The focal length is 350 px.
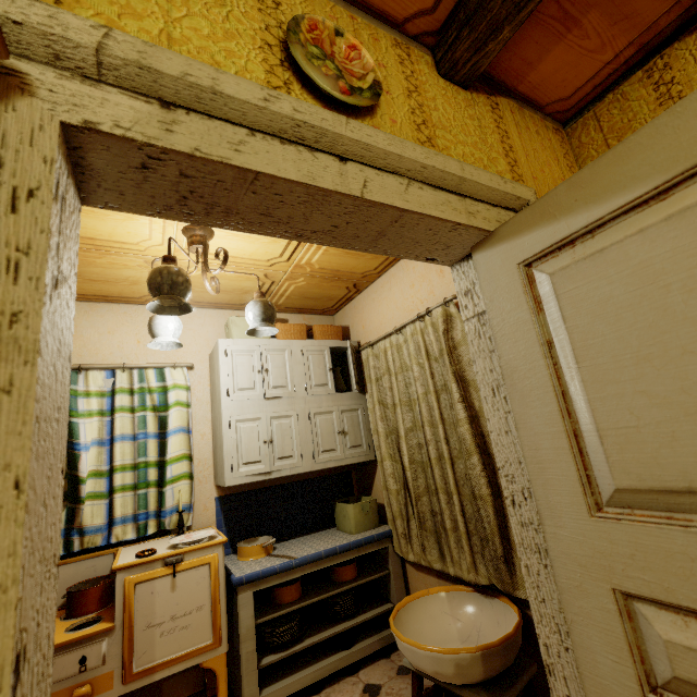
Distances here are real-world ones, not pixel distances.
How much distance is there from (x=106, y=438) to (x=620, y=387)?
309 cm

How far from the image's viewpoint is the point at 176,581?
2.07m

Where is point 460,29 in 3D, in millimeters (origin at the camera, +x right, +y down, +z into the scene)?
(386, -1101, 1204)

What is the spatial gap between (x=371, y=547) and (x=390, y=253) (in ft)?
8.00

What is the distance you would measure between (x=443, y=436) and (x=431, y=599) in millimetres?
1019

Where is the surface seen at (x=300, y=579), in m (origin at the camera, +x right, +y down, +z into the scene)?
(-0.35, 1.69, 2.54)

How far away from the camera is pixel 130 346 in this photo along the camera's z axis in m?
2.88

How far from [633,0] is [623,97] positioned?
0.36 m

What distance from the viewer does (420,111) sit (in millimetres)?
1165

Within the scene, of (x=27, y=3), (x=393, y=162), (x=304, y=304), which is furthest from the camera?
(x=304, y=304)

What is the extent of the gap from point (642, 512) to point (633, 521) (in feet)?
0.09

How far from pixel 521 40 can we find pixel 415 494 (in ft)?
8.22

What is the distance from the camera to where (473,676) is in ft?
5.22

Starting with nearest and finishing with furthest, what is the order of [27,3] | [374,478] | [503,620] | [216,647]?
[27,3] → [503,620] → [216,647] → [374,478]

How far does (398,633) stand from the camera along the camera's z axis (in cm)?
180

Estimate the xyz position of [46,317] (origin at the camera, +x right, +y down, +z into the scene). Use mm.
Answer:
(-436, -45, 502)

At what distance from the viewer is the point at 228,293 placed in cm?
304

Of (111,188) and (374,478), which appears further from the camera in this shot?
(374,478)

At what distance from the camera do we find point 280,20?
96 cm

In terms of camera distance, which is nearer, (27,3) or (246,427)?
(27,3)

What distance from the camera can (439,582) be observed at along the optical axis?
249 cm

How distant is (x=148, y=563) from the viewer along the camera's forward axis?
2.04 m

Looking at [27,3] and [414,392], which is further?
[414,392]
